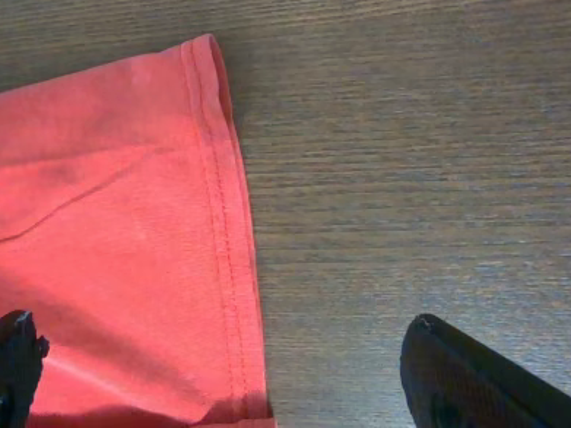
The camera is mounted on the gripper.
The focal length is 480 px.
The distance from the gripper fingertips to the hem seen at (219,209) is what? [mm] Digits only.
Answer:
109
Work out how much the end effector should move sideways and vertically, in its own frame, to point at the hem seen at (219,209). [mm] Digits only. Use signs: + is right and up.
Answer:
[-1, -31]
